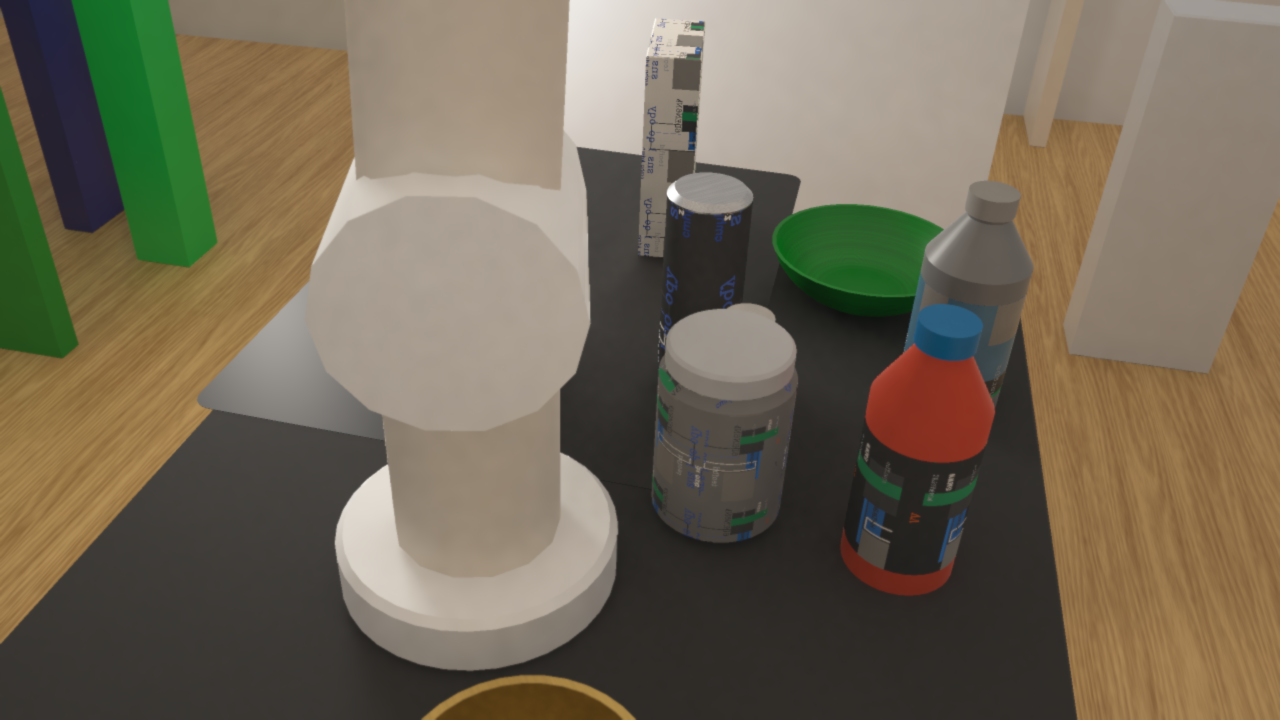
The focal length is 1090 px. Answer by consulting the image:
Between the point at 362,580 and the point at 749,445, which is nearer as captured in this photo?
the point at 362,580

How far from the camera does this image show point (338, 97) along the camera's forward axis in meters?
3.225

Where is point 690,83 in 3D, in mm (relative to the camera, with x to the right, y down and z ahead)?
(36, -200, 789)

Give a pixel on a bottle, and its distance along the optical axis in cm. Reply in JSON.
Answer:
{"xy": [919, 457], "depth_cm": 52.7}

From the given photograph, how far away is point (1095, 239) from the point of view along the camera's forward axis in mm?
2141

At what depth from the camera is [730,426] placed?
552mm

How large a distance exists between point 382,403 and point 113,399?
175.5 cm

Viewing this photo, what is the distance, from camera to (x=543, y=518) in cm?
53.5

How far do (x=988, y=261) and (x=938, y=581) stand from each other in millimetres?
195

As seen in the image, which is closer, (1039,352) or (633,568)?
(633,568)

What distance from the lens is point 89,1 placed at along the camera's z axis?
6.785 ft

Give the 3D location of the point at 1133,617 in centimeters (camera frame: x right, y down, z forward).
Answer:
(73.8, 38.5, 163.3)

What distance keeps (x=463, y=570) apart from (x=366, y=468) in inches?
5.80

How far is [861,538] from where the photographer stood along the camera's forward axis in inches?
22.61

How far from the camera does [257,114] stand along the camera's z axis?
3.096m

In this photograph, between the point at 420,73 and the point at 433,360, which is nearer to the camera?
the point at 420,73

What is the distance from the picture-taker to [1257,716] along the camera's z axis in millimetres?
1491

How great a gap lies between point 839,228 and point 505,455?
0.464 metres

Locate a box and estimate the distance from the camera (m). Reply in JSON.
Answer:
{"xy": [668, 121], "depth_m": 0.807}
